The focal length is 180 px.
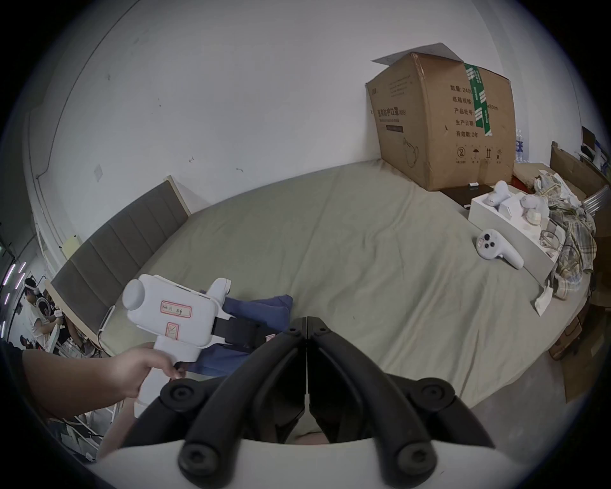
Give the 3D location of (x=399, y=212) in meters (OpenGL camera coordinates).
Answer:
(0.272, 0.092, -0.472)

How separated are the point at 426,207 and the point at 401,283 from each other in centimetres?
30.8

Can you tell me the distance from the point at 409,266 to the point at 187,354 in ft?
1.309

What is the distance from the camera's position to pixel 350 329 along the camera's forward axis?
0.263m

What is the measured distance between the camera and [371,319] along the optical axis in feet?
0.867

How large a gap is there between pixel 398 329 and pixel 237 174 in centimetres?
125.0

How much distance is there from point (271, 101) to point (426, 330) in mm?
1231

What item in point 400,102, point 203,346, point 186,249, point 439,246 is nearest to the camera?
point 203,346

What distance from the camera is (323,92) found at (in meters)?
0.805

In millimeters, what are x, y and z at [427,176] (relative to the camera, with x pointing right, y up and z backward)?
(439, 245, -524)

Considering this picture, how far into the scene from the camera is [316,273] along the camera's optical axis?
382 millimetres

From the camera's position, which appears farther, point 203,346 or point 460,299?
point 460,299

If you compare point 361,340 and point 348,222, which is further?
point 348,222

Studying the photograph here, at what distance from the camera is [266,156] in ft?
3.467

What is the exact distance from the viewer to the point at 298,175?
3.700 feet

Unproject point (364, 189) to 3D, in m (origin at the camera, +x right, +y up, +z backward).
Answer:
(0.231, 0.214, -0.662)

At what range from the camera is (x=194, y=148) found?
1.007m

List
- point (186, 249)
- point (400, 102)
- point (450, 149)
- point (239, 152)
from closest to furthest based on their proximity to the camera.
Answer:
point (450, 149) → point (400, 102) → point (186, 249) → point (239, 152)

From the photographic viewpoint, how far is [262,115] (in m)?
0.899

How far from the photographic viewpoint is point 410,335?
0.725 ft

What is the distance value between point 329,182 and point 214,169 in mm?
844

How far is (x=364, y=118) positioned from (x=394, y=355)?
1.166m

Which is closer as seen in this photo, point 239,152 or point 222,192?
point 239,152
